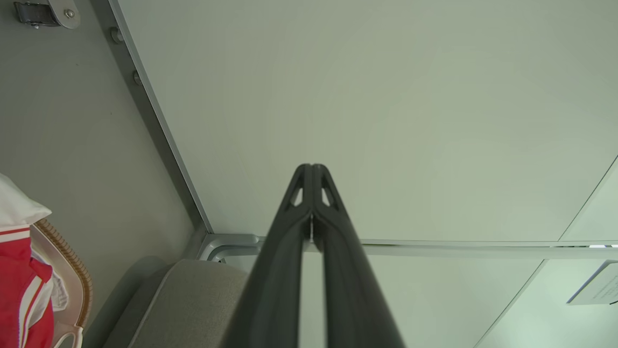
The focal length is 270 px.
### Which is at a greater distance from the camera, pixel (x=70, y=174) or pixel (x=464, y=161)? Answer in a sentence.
The farther one is pixel (x=464, y=161).

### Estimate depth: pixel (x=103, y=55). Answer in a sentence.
I'd say 55.6 cm.

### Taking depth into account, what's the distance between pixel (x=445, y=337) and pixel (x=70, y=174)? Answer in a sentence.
My estimate is 165.5 cm.

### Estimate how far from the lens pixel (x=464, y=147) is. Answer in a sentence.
Pixel (x=464, y=147) sits about 64.8 cm away.

